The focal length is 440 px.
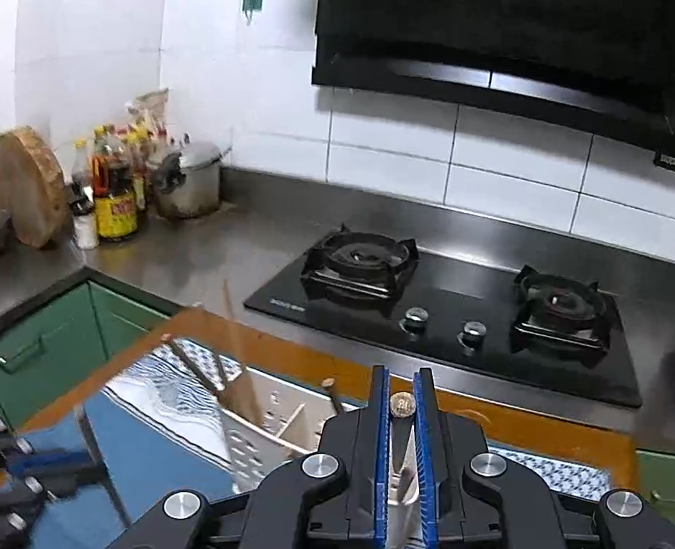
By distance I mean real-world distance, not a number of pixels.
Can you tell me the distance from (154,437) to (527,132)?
3.137ft

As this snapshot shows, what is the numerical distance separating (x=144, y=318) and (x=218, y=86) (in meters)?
0.723

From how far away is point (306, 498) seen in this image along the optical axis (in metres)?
0.073

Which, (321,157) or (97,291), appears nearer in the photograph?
(97,291)

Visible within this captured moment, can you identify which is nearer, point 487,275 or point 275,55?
point 487,275

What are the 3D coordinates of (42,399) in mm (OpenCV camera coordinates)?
(-723, 296, 864)

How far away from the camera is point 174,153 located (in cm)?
110.2

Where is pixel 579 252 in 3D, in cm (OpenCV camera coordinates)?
(58.1, -5.4, 95.7)

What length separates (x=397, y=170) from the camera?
1098mm

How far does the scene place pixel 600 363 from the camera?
2.283ft

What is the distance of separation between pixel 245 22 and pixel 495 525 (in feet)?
4.315

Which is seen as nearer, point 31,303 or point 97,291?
point 31,303

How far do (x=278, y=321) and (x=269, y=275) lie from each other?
0.186m

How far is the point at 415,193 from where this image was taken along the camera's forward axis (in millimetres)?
1104

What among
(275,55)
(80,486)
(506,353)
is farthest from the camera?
(275,55)

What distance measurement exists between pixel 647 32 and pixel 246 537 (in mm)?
1017

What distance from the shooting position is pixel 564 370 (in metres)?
0.683

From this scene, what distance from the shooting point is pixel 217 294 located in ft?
2.854

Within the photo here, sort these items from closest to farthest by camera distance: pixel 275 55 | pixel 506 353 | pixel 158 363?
1. pixel 158 363
2. pixel 506 353
3. pixel 275 55

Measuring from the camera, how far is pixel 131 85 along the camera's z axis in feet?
3.923

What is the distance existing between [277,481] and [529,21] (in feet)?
3.151

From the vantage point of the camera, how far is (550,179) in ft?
3.094

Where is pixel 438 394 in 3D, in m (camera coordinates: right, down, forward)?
(0.145, 0.176, 0.618)
